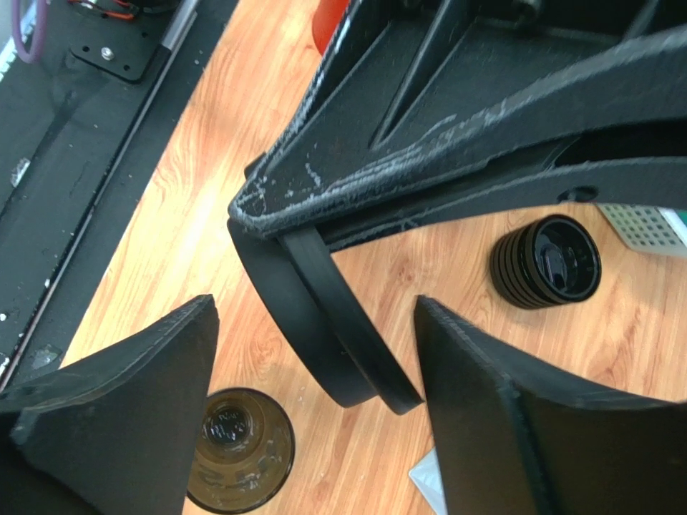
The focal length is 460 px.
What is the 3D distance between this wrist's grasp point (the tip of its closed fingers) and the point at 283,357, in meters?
0.310

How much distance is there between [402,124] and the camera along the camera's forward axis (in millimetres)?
107

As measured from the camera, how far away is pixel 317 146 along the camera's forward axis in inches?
4.33

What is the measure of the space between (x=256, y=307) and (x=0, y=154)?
269mm

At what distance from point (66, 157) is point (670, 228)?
604 millimetres

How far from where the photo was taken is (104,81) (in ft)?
1.414

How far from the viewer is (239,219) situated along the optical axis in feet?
0.360

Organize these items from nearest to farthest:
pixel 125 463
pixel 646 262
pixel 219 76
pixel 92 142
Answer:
pixel 125 463 → pixel 92 142 → pixel 219 76 → pixel 646 262

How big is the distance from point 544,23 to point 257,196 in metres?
0.077

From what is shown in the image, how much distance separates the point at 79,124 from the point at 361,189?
0.420 meters

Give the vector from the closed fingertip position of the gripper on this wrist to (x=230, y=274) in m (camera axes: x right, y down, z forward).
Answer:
(-0.100, 0.000, 0.293)

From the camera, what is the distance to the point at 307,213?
0.104m

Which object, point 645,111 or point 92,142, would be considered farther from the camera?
point 92,142

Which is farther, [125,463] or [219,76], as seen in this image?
[219,76]

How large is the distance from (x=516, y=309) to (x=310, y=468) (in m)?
0.283

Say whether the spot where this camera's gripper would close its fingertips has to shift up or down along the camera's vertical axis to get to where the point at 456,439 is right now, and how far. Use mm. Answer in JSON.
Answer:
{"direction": "down", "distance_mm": 24}

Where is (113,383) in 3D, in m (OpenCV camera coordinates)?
(-0.040, 0.022, 0.078)

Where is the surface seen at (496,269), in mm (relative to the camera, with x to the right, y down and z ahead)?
(162, 13, 502)

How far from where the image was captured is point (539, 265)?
1.500 ft

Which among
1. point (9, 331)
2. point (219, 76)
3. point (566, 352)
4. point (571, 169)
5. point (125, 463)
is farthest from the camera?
point (566, 352)

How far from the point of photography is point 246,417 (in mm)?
419

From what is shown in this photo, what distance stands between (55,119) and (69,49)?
7.1 centimetres

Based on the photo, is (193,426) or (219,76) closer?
(193,426)

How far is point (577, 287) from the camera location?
467 mm

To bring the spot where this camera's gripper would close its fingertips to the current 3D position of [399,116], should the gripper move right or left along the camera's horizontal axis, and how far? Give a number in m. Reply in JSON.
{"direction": "right", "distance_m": 0.022}

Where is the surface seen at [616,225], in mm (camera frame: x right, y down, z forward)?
(326, -38, 570)

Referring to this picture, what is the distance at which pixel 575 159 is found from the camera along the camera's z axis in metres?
0.108
